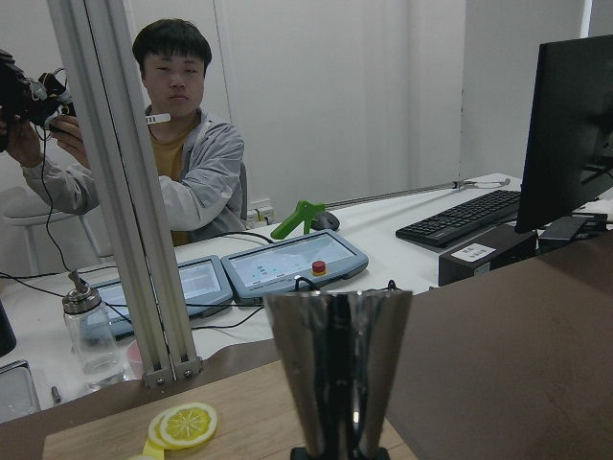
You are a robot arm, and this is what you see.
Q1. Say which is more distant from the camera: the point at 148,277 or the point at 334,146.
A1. The point at 334,146.

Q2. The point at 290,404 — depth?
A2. 0.48 metres.

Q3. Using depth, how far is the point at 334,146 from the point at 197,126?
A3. 1.49 metres.

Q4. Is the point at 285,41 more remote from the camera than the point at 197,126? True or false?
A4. True.

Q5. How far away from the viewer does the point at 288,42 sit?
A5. 2.39 metres.

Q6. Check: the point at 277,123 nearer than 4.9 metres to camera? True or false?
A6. True.

